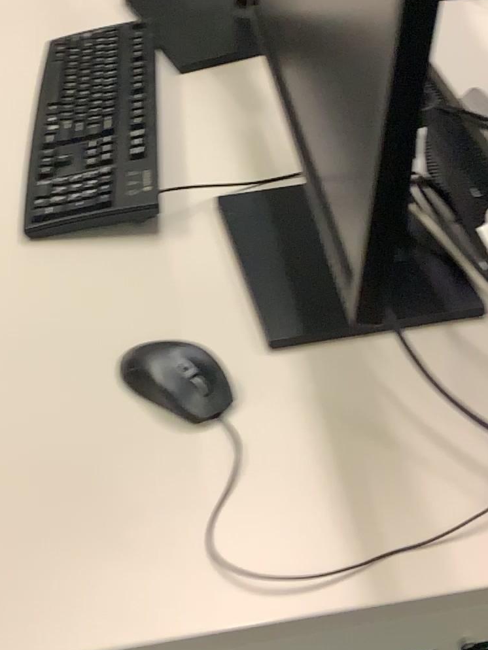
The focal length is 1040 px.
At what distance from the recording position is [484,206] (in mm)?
1194

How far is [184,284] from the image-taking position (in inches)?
43.6

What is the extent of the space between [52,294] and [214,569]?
378 millimetres

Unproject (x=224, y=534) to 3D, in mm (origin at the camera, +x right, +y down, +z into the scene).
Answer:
(-17, 172, 875)

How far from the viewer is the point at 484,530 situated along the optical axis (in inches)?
34.8

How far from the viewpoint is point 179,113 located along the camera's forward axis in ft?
4.46

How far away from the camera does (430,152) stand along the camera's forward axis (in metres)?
1.31

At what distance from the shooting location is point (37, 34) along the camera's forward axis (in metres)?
1.54

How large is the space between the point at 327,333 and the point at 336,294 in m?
0.05

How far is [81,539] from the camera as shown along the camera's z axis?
0.87 metres

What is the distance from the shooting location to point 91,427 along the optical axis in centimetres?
96

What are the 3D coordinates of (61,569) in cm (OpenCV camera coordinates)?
(-15, 20, 85)

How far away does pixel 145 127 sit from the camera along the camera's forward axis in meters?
1.26

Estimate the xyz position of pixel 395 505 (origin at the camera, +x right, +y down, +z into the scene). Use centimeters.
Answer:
(13, 15, 90)
